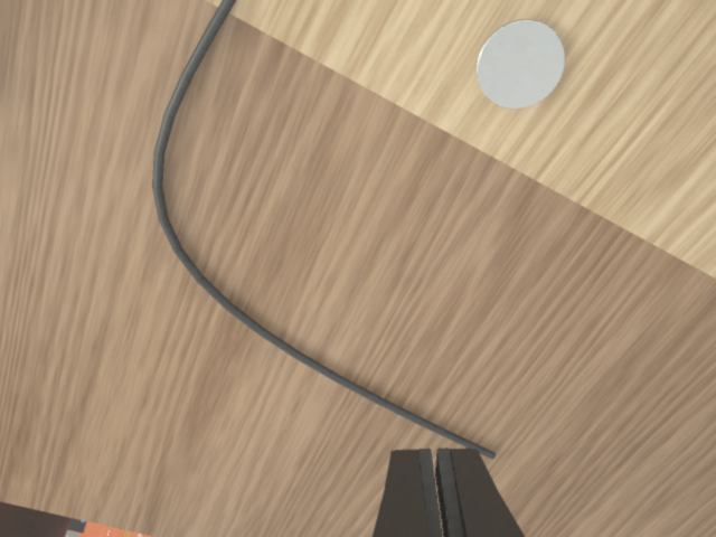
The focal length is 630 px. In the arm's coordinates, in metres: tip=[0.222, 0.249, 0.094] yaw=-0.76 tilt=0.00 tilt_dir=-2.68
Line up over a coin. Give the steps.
Coin: at (520, 64)
Where the gripper would land: (391, 143)
Gap right in the picture ≈ 0.035 m
Gap up in the picture ≈ 0.024 m
Picture right, in the arm's axes = (cos(yaw), sin(yaw)) = (cos(-0.76), sin(-0.76)) = (0.725, -0.689)
Picture up, in the arm's axes = (-sin(yaw), cos(yaw)) = (0.689, 0.725)
Move = gap right · picture right + gap up · picture up = 0.035 · (0.725, -0.689) + 0.024 · (0.689, 0.725) = (0.042, -0.007) m
Goal = tip + move = (0.222, 0.249) + (0.042, -0.007) = (0.264, 0.242) m
Length of the move = √(0.042² + (-0.007)²) = 0.043 m
Lined up before moving (within 0.02 m)? 0.043 ≥ 0.02, so no
